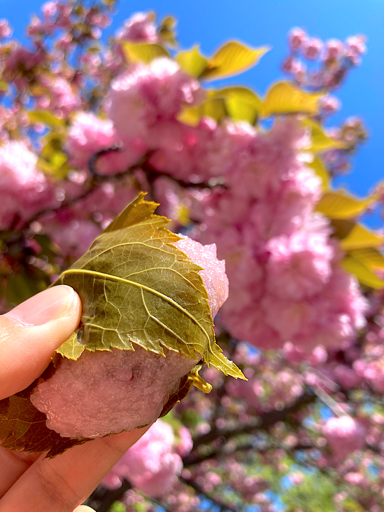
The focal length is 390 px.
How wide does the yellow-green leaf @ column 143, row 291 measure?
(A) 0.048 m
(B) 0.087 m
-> A
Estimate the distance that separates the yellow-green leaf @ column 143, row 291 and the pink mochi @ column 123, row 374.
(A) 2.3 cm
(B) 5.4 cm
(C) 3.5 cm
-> A
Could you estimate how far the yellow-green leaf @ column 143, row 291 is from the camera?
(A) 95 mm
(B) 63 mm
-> A
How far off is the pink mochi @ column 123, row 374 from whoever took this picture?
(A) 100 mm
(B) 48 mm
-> A
